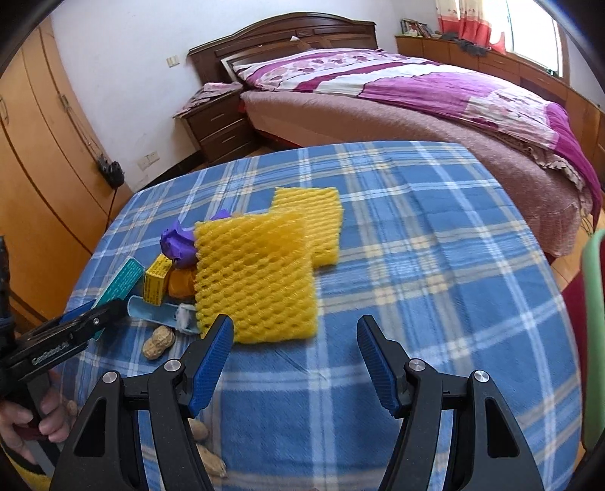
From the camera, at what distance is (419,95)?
0.543 meters

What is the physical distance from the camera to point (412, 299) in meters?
0.135

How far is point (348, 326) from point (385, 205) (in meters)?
0.115

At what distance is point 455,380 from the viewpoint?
6.7cm

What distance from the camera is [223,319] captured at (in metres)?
0.111

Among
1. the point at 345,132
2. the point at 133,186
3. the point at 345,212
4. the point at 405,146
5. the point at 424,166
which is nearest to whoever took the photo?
the point at 345,212

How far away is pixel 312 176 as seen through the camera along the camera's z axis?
0.792 ft

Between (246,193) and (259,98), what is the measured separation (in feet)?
4.271

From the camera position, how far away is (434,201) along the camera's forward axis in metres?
0.182

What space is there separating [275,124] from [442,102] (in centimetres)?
96.0

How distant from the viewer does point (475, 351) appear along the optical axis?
101 mm

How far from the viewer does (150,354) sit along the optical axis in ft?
0.455

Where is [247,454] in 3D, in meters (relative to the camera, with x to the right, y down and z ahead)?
(-0.029, 0.112, 0.096)

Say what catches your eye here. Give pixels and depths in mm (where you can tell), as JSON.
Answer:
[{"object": "green-rimmed bin", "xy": [592, 325]}, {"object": "purple wrapper", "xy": [176, 244], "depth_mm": 147}, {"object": "peanuts", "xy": [204, 459]}, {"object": "foam net", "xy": [255, 280]}]

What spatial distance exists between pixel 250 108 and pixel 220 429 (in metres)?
1.638

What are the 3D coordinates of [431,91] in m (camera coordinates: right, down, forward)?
(0.429, -0.535, 0.514)

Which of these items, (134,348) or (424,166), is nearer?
(134,348)

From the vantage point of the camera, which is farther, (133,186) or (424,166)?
(133,186)
